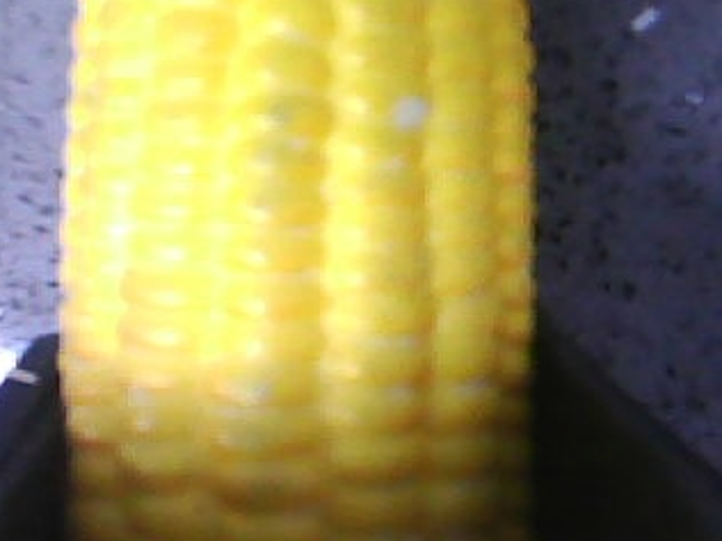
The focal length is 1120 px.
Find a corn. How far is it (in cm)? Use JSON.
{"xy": [300, 176], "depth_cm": 8.9}
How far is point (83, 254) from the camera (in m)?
0.096
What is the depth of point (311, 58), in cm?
9.1
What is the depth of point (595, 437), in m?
0.090
